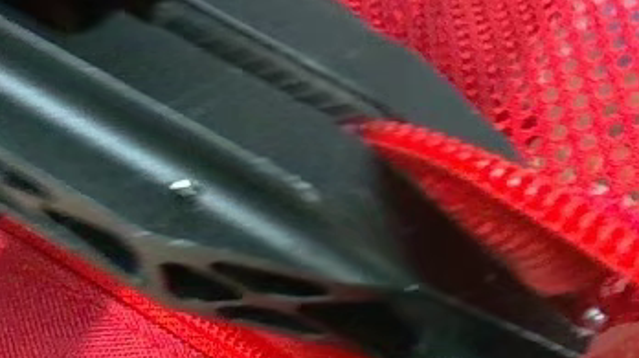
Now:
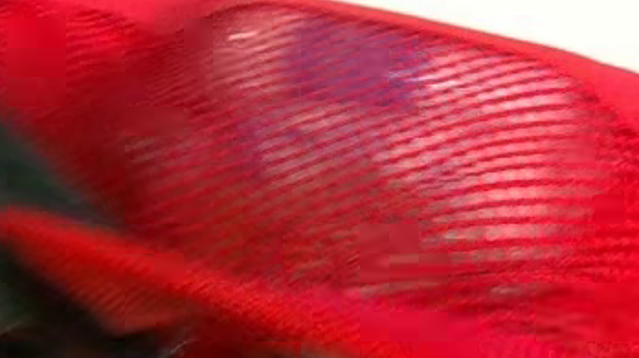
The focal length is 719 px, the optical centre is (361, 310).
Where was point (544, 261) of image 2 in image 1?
out of view
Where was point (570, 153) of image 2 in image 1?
out of view
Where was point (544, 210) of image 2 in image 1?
out of view
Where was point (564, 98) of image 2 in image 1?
out of view
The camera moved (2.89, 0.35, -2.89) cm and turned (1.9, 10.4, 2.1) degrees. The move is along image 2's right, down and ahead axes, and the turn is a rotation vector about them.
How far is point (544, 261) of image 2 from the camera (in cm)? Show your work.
In image 1: out of view, so can't triangulate
Depth by eye ≈ 11.6 cm
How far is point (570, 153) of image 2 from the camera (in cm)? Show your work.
In image 1: out of view, so can't triangulate
Depth by eye ≈ 13.0 cm
